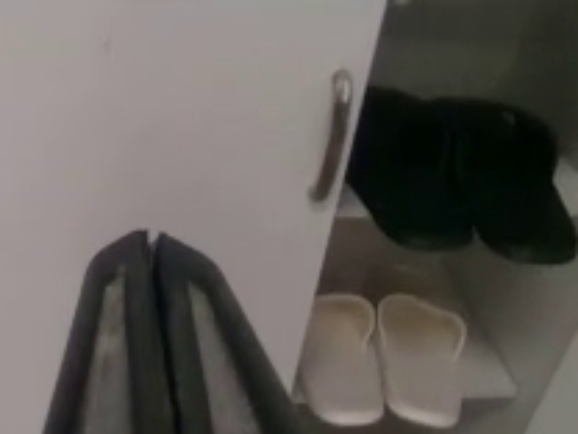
(1) Given the spot at pixel (434,171) and the spot at pixel (4,137), return the one farther from the camera.
Solution: It would be the spot at pixel (434,171).
(2) depth from camera for the spot at pixel (129,15)
Solution: That's 481 mm.
(3) What depth would a depth sensor at the camera report for the spot at pixel (507,12)?
Solution: Depth: 852 mm.
(4) Estimate depth: the spot at pixel (237,148).
Solution: The camera is 548 mm from the spot at pixel (237,148).
